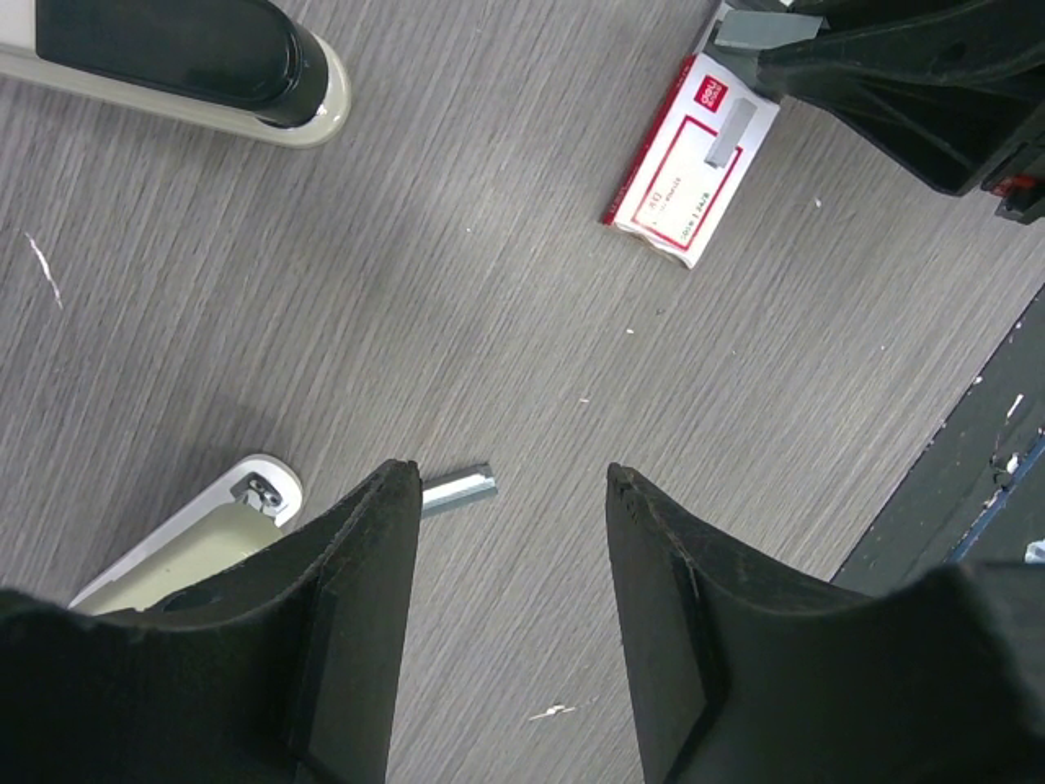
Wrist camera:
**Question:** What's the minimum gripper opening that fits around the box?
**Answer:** 1.6 inches

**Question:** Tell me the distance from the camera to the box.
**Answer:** 9.2 inches

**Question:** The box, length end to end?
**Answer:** 2.6 inches

